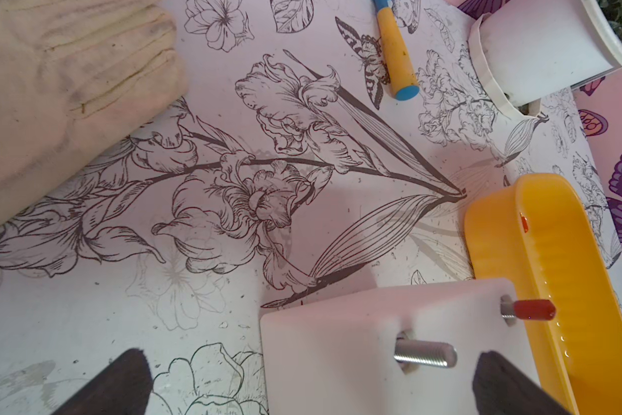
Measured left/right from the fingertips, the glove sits 156 millimeters to the left.
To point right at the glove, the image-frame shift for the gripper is up.
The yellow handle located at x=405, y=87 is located 296 millimeters from the end effector's fingertips.
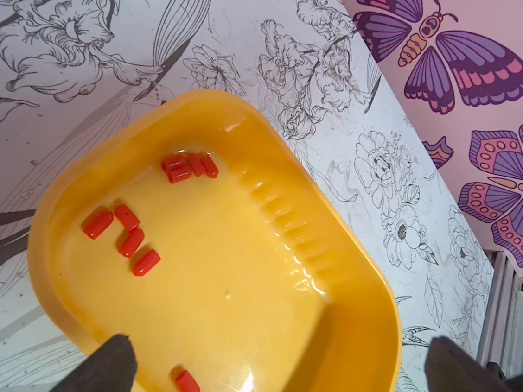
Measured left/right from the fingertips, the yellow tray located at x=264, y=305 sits 14 millimeters to the left.
